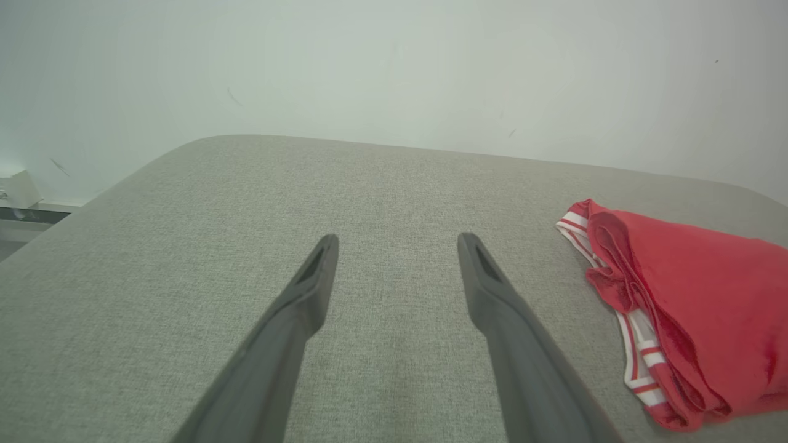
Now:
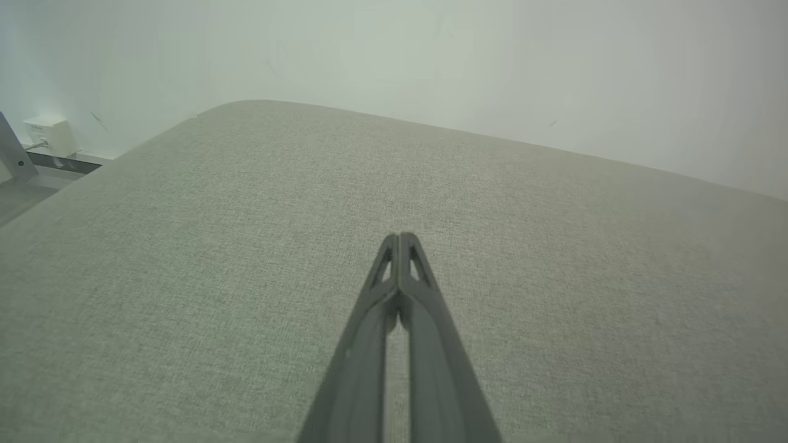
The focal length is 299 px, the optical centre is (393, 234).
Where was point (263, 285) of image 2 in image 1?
[238, 317]
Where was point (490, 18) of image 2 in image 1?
[439, 43]
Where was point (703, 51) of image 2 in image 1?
[635, 57]
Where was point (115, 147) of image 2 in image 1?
[80, 192]
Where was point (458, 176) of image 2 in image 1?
[420, 193]
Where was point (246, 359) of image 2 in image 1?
hidden
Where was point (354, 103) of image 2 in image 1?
[320, 130]
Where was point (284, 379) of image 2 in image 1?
hidden
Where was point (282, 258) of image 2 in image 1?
[255, 289]
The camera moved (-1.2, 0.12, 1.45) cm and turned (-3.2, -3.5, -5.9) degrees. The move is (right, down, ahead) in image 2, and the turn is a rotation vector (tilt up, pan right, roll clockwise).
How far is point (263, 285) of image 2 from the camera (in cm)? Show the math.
In image 1: (238, 317)
Lens distortion: small
Corrected for the turn = (238, 317) rotated by (3.2, 3.5, 5.9) degrees = (256, 282)
Parallax in x = 256 − 263 = -7 px, too small to triangulate
Depth ≈ 19.0 cm
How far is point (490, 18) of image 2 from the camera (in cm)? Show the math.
In image 1: (439, 43)
Lens distortion: small
Corrected for the turn = (439, 43) rotated by (3.2, 3.5, 5.9) degrees = (481, 23)
Parallax in x = 481 − 490 = -9 px, too small to triangulate
Depth ≈ 49.8 cm
